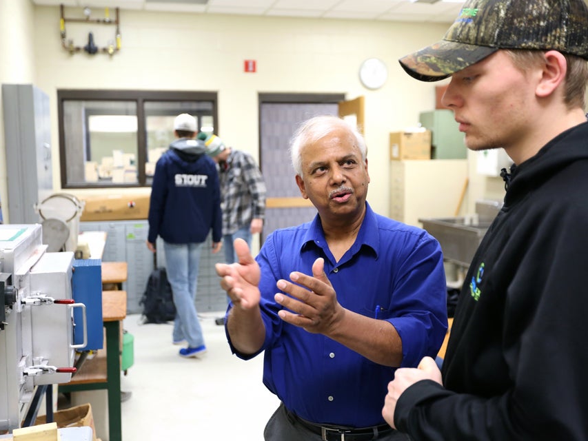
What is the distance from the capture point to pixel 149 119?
593cm

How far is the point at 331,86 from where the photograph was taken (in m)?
6.16

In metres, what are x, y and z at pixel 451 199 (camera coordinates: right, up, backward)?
(1.71, 0.23, -6.12)

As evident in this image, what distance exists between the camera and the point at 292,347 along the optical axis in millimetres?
1508

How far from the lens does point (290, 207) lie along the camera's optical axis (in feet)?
20.8

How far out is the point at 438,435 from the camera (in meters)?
0.82

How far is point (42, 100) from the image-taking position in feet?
12.8

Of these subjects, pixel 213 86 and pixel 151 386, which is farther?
pixel 213 86

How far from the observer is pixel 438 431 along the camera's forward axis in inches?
32.6

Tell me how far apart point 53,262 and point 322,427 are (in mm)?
922

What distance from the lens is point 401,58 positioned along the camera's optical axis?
1.05 meters

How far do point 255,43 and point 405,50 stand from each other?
1.69 metres

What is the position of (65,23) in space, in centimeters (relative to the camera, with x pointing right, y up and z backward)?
(-221, 190, -544)

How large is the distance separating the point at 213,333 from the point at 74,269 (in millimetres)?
3237

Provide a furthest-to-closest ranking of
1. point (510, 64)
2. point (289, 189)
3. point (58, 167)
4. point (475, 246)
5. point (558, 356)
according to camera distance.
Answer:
point (289, 189) → point (58, 167) → point (475, 246) → point (510, 64) → point (558, 356)

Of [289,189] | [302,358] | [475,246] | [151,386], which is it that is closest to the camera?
[302,358]

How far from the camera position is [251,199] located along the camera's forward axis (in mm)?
5003

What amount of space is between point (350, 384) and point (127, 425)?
2286mm

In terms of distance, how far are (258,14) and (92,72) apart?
5.80 ft

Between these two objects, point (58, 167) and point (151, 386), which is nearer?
point (151, 386)

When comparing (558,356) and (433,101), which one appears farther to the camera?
(433,101)

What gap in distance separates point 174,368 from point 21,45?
286cm

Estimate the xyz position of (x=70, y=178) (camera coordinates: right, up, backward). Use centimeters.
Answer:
(-229, 43, -578)
